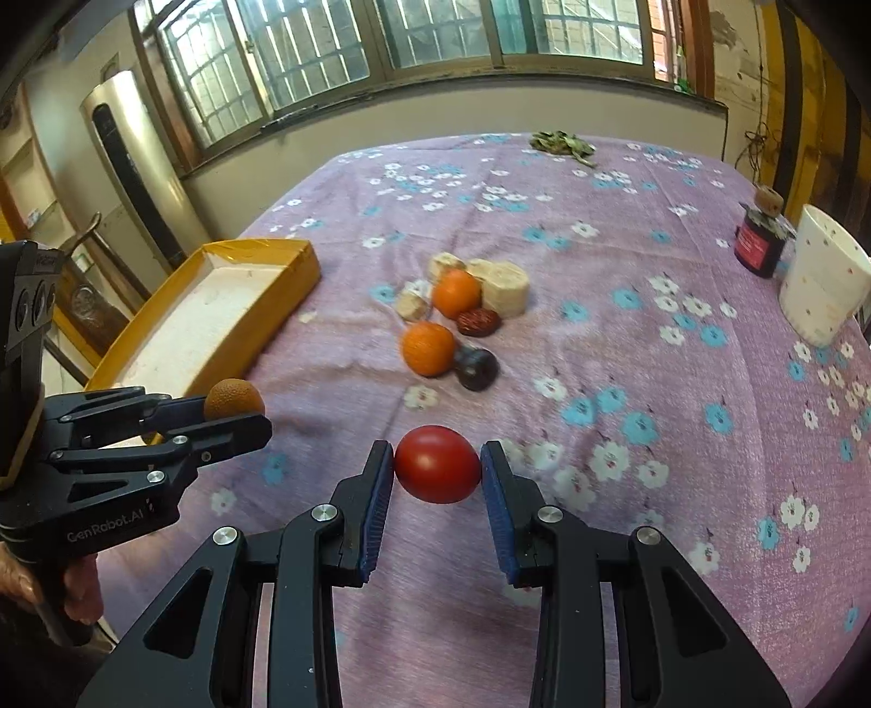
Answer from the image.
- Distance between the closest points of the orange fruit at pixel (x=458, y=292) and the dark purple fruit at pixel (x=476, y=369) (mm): 37 mm
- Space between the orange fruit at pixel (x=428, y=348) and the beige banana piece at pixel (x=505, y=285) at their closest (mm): 40 mm
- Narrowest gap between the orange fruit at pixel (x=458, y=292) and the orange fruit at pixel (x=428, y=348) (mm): 26 mm
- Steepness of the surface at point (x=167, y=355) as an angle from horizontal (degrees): 3 degrees
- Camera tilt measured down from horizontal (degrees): 49 degrees
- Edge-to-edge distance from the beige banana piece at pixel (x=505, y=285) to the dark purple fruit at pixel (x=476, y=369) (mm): 39 mm
